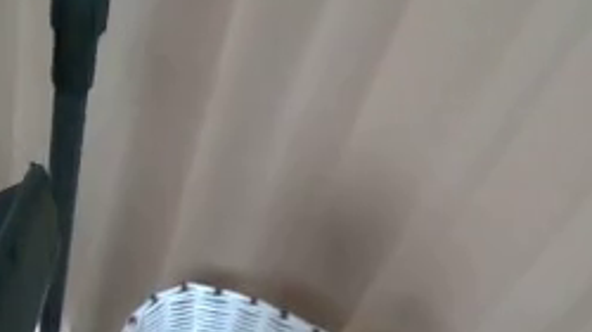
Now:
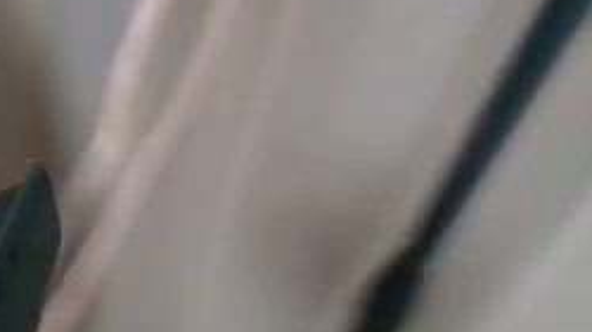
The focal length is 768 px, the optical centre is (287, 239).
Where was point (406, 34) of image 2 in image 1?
out of view
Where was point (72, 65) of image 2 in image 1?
out of view
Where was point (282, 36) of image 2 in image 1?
out of view
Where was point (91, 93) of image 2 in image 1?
out of view
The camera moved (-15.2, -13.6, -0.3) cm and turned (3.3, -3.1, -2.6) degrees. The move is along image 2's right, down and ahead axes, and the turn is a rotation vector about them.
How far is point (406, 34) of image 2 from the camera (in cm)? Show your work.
Same point in image 1: out of view, so can't triangulate
Depth ≈ 56.7 cm
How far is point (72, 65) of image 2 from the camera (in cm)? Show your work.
Same point in image 1: out of view, so can't triangulate
Depth ≈ 59.0 cm
